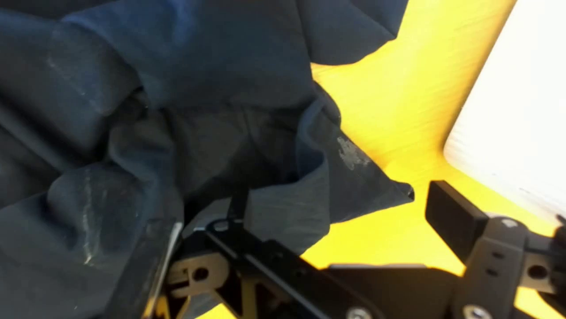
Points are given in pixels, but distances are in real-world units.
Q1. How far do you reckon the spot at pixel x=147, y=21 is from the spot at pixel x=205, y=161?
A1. 96 mm

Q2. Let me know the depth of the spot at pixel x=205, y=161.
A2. 228 mm

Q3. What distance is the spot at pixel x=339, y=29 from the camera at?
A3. 208 mm

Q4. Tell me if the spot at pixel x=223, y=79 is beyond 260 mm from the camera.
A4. no

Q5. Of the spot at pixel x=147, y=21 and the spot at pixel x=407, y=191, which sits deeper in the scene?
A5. the spot at pixel x=407, y=191

